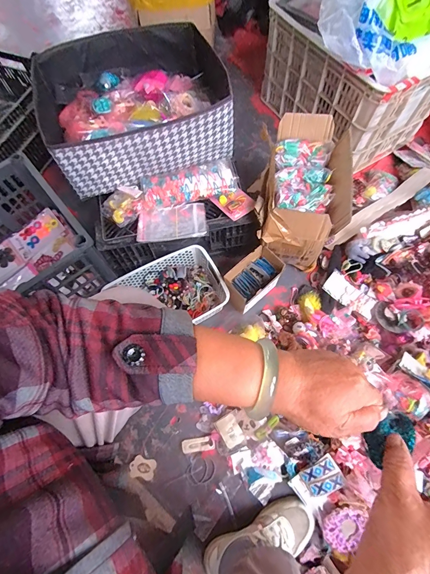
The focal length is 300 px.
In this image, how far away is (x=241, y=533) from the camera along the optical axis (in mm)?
621

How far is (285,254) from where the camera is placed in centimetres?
80.2

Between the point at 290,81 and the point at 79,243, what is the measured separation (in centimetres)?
86.0

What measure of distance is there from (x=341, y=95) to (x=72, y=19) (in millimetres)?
1351

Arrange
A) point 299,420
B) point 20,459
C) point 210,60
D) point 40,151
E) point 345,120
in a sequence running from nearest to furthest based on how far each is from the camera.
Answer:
point 20,459
point 299,420
point 210,60
point 345,120
point 40,151

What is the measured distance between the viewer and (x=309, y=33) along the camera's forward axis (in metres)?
0.807

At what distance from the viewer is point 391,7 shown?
0.666 meters

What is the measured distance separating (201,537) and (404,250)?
33.46 inches

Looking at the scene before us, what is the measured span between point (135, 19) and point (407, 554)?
4.735 ft

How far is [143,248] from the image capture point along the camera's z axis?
0.777m

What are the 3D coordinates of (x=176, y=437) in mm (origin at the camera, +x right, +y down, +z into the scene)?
(-93, 361, 729)

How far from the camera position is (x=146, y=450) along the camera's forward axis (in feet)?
2.362

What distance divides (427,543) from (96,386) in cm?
26.6

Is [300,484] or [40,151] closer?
[300,484]

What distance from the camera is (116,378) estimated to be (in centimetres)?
26.7

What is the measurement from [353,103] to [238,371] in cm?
87.4

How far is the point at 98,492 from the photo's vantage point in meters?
0.250

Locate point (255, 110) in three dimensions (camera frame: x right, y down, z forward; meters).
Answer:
(0.155, -0.681, 1.147)

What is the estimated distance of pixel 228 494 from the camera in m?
0.680

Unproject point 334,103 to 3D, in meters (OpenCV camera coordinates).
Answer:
(0.349, -0.535, 0.867)

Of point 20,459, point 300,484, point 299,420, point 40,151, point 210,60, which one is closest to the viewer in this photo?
point 20,459

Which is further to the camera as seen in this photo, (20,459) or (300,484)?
(300,484)
